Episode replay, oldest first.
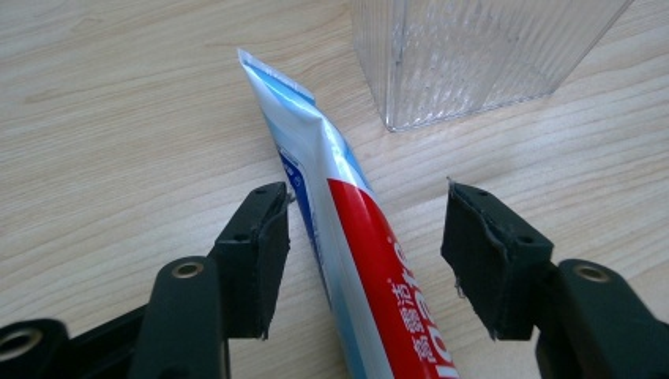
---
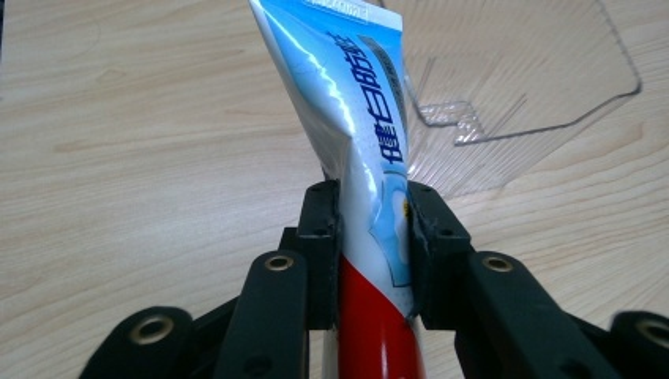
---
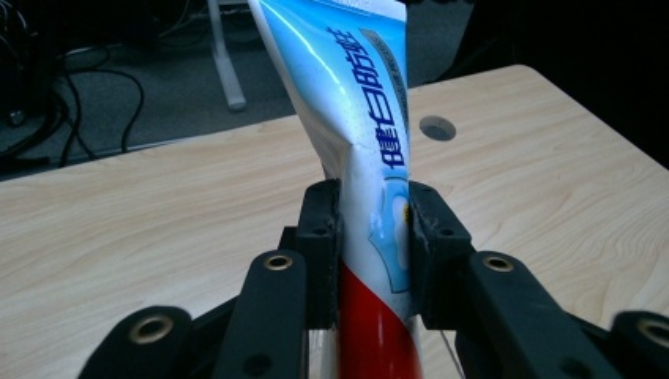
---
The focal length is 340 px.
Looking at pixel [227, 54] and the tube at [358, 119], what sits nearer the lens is the tube at [358, 119].
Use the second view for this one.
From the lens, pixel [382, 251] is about 8.4 cm away.
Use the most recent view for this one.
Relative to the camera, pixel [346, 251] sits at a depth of 8.8 cm.
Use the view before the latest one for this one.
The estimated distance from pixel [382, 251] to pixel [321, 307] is 2.0 cm.
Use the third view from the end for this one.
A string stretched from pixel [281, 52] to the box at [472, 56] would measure 12.0 cm.
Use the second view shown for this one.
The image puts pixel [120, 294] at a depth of 19.9 cm.
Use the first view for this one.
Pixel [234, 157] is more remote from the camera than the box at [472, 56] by 4.2 cm.
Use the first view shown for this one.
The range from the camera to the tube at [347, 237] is 12.2 cm.
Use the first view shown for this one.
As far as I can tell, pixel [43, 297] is 16.2 cm from the camera.
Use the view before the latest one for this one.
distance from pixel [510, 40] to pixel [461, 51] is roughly 6.1 cm
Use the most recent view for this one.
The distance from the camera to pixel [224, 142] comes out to 39.5 cm.
